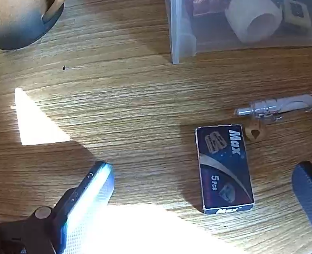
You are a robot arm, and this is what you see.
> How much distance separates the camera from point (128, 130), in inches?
5.7 in
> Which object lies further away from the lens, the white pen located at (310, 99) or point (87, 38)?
Point (87, 38)
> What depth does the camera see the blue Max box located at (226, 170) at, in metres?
0.119 m
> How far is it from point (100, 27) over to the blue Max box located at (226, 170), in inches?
6.5 in
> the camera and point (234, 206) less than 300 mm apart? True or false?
True
